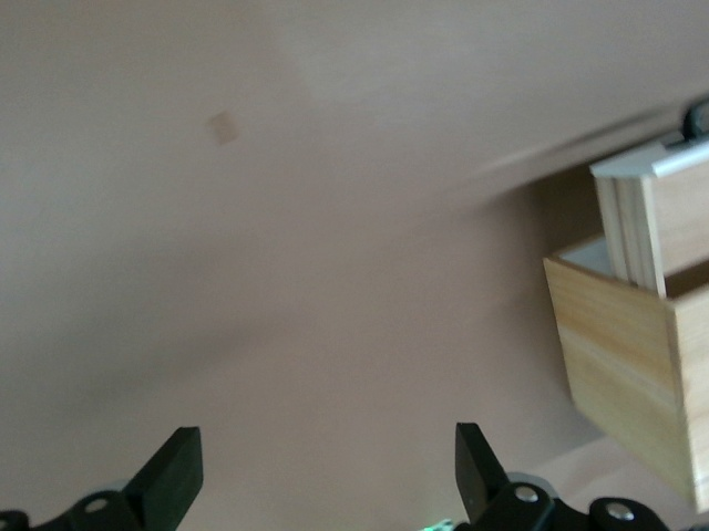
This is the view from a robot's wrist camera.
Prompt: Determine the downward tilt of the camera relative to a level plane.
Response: 72°

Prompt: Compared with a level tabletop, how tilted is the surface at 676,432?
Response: 89°

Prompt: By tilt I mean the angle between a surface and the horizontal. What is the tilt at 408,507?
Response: 0°

